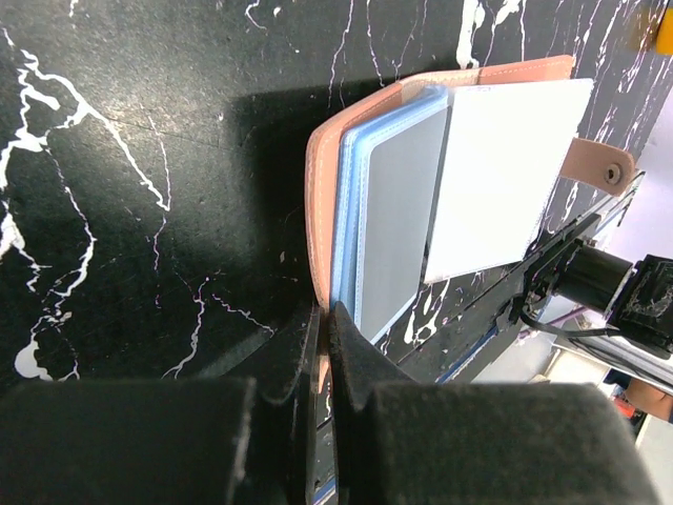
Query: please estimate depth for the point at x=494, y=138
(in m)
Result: 0.162 meters
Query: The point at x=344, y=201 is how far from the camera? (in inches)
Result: 4.6 inches
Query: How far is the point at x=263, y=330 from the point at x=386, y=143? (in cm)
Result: 7.8 centimeters
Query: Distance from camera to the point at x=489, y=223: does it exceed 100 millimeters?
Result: yep
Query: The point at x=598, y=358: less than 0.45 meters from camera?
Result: nope
